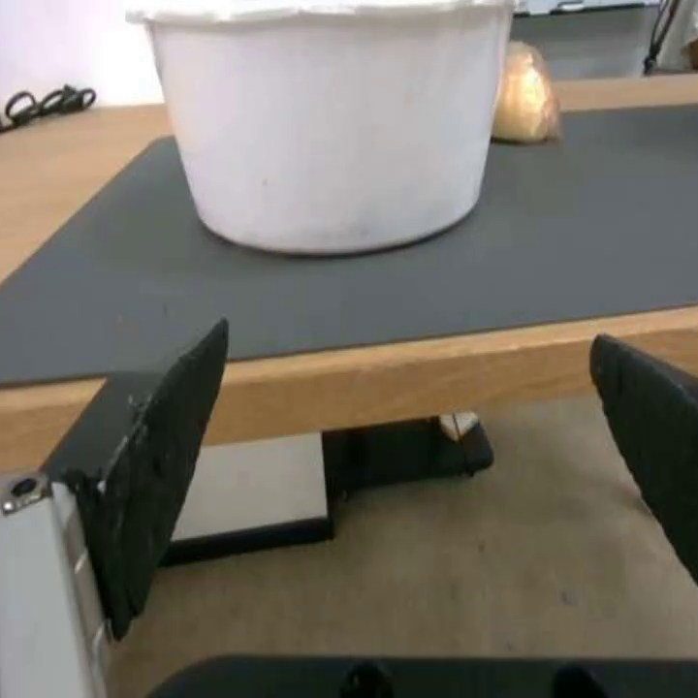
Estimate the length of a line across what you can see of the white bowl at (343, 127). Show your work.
True size ≈ 17.8 cm
Edges: (172, 127), (491, 127)
Size in the image = 491 − 172 = 319 px
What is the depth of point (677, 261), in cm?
25.4
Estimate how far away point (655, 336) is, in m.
0.214
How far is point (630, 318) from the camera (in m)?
0.218
